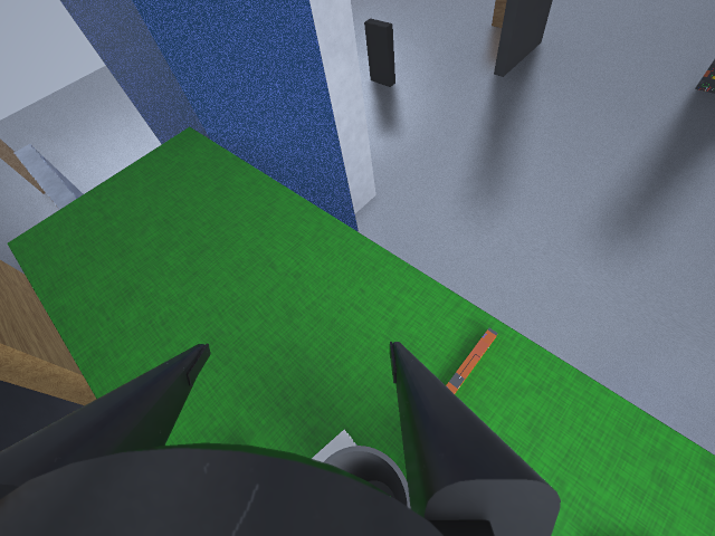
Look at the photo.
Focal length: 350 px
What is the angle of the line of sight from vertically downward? about 35 degrees
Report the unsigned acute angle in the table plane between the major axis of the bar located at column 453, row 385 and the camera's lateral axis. about 48 degrees
